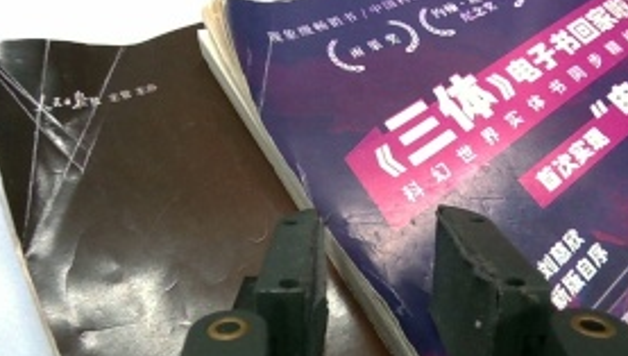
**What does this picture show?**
Open black gripper jaws are in front of two dark printed publications, one brown and one purple with pink banners and white Chinese text, on a pale surface.

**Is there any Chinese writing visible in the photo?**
Yes, there is

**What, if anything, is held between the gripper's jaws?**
Nothing, the jaws are open

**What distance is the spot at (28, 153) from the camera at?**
~5.0 inches

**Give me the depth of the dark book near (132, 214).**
~5.0 inches

